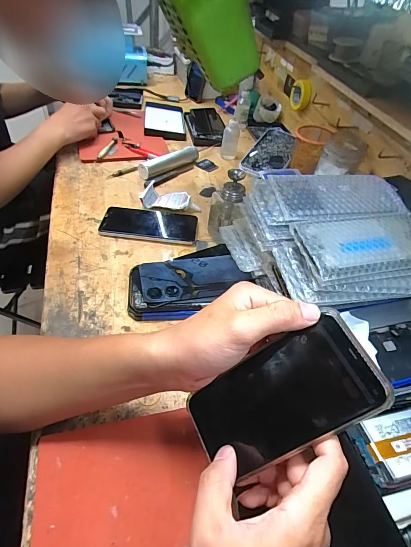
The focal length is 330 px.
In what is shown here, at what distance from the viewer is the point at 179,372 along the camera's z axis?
0.841 feet

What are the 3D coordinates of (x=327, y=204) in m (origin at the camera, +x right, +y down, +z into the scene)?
(0.155, -0.088, 0.421)

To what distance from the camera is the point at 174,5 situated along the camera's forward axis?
310 mm

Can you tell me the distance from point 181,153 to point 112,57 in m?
0.403

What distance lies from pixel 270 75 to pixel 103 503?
1014 mm

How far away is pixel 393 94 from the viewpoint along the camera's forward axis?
52.3cm

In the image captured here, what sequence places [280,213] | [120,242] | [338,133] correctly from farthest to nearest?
[338,133] → [120,242] → [280,213]

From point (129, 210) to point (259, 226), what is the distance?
26.2 cm

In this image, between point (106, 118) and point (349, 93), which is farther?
point (106, 118)

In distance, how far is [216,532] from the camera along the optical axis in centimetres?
20.4

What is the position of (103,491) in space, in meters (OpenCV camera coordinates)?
(-0.094, 0.202, 0.306)

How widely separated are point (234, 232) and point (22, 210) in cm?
46.7

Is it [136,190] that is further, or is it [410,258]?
[136,190]

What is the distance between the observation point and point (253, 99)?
89.8 centimetres

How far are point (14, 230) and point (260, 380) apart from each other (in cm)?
55.9

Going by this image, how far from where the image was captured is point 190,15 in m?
0.319

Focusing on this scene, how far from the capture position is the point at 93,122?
0.685 m

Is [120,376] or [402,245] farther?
[402,245]

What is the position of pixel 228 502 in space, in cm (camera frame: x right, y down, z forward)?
(1.5, 15.3, 22.1)

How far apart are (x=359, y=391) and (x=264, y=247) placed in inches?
8.92

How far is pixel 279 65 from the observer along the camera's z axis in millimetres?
856

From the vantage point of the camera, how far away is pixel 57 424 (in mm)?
342

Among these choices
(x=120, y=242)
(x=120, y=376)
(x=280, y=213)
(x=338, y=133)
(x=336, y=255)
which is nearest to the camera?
(x=120, y=376)
